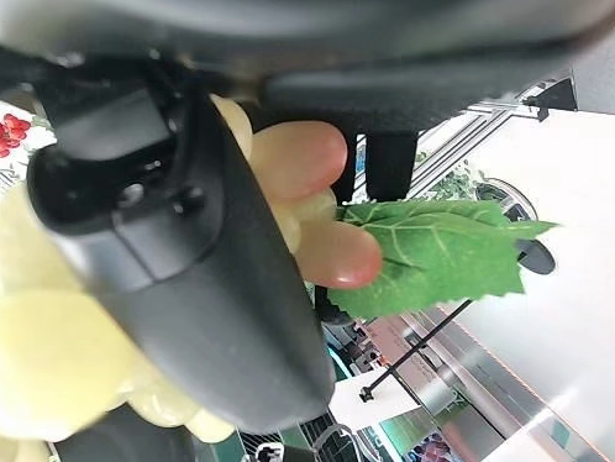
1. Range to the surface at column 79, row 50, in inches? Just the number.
2.1
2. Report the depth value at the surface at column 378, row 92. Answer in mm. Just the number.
68
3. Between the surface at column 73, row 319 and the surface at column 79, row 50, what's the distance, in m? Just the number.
0.045
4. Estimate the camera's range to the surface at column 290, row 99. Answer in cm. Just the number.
7.0
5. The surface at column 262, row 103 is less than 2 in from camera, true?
No.
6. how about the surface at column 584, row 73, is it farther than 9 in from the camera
Yes.
